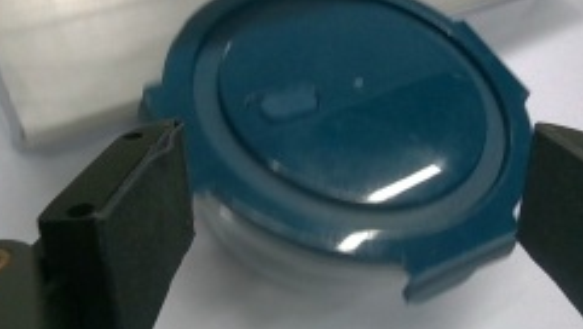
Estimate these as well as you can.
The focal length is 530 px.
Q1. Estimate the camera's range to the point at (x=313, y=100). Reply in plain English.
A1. The distance between the lens and the point at (x=313, y=100) is 0.198 meters.

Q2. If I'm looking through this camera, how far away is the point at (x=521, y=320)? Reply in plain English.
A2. The camera sees the point at (x=521, y=320) at a depth of 0.232 meters.

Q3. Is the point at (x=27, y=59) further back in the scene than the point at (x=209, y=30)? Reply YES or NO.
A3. YES.

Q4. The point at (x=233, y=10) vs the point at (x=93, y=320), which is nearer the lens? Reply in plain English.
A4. Of the point at (x=233, y=10) and the point at (x=93, y=320), the one in front from the camera's view is the point at (x=93, y=320).

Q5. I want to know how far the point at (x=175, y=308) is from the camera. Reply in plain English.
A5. The estimated depth of the point at (x=175, y=308) from the camera is 0.209 meters.

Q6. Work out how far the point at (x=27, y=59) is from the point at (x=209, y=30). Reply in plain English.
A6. From the point at (x=27, y=59) to the point at (x=209, y=30) it is 0.109 meters.

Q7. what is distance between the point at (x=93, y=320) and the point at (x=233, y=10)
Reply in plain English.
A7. From the point at (x=93, y=320) to the point at (x=233, y=10) it is 0.169 meters.

